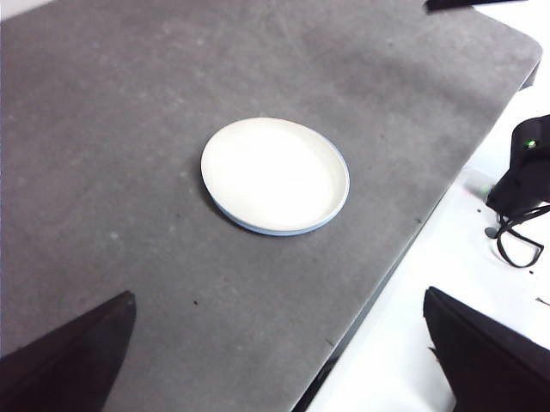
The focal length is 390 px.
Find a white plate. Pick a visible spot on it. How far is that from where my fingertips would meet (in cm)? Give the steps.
Where the fingertips would meet: pixel (284, 299), depth ≈ 12.3 cm
White plate: pixel (276, 176), depth ≈ 55.8 cm
Ahead = object depth - fingertip depth = 55.8 - 12.3 = 43.5 cm
Right of the fingertips ≈ -0.9 cm
Down from the fingertips ≈ -7.3 cm
Distance = √(ahead² + right² + down²) = √(43.5² + (-0.9)² + (-7.3)²) = 44.1 cm
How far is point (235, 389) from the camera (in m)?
0.405
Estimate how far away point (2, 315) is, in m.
0.420
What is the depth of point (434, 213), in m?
0.562
